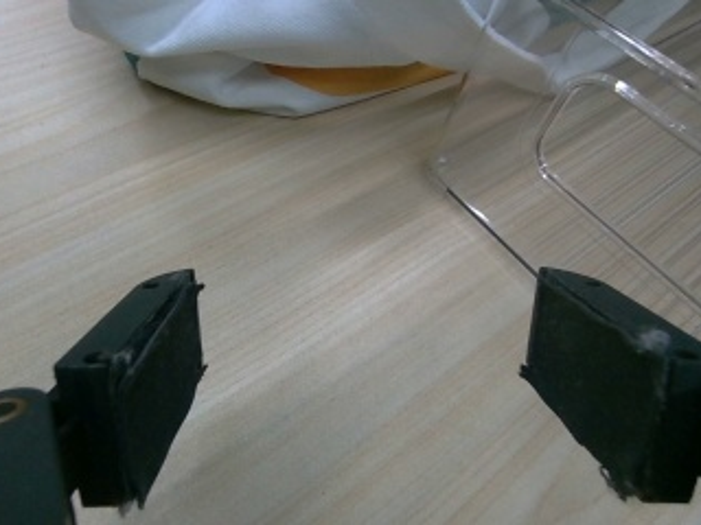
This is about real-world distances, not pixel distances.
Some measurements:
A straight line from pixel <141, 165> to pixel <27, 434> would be 13 centimeters long.
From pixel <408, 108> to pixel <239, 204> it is 9 centimeters.
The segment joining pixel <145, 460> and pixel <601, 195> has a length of 19 centimeters.
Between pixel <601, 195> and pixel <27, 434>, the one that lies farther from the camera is pixel <601, 195>.
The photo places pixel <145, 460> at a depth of 7 centimeters.
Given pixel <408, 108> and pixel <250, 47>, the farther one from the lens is pixel <408, 108>.
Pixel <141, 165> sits 17 centimeters from the camera.
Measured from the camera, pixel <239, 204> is 16 centimeters away.
